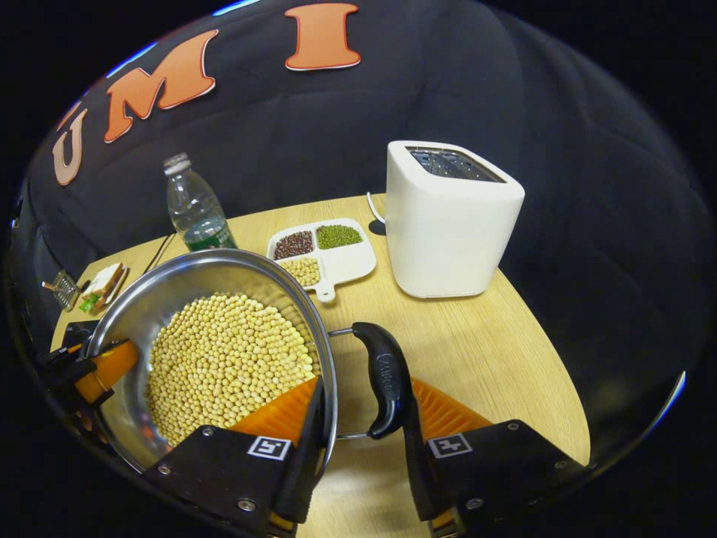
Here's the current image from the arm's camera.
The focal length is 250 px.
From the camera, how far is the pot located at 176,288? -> Somewhere near 19.9 cm.
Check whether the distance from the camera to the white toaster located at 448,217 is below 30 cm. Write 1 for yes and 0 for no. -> 1
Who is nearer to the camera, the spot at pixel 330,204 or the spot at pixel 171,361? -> The spot at pixel 171,361 is nearer the lens.
